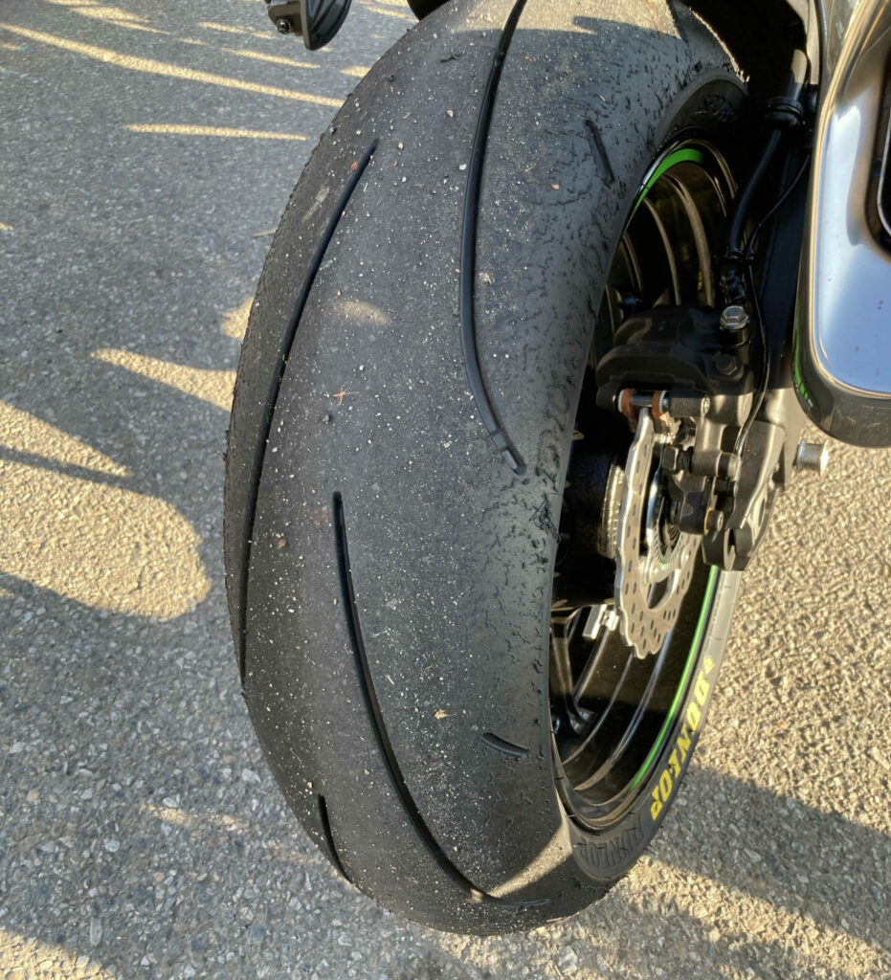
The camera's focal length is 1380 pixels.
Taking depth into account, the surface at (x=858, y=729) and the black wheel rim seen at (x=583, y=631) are 30 centimeters apart.
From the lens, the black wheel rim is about 93 centimeters away.
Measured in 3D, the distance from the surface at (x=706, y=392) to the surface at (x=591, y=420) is 9 centimeters.
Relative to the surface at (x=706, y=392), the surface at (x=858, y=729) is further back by 26 centimeters.
